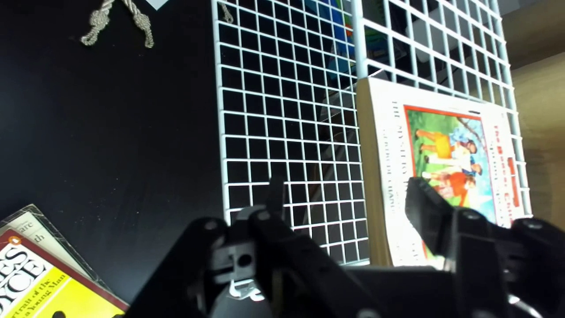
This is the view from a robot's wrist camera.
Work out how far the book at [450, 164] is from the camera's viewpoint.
22.9 centimetres.
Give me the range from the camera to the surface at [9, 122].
39.1 centimetres.
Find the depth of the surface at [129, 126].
47.4 centimetres.
